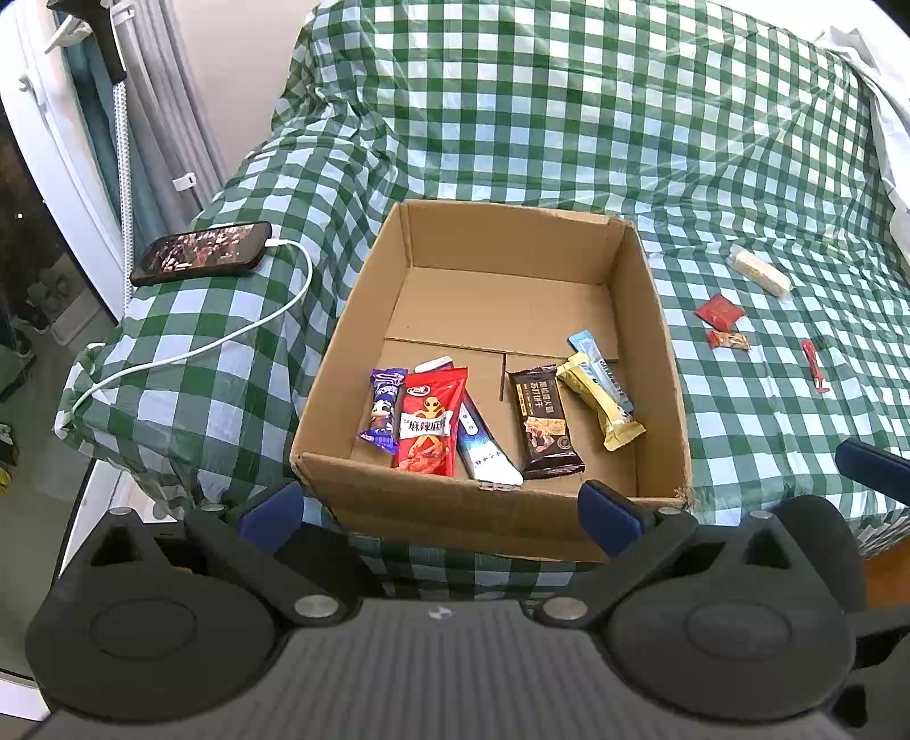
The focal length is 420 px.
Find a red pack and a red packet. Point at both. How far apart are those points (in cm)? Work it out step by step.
Red pack: at (427, 427), depth ~ 37.9 cm
Red packet: at (718, 312), depth ~ 49.1 cm
Offset in the image plane ~ 41.8 cm
Depth offset = 49.1 - 37.9 = 11.2 cm
Total distance = sqrt(offset in the image plane**2 + depth offset**2) = sqrt(41.8**2 + 11.2**2) = 43.3 cm
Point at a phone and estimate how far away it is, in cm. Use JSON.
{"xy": [219, 250], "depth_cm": 36.8}
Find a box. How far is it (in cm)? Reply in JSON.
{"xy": [491, 286], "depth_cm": 51.5}
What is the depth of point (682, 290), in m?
0.537
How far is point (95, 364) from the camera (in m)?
0.294
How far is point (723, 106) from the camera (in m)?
0.529
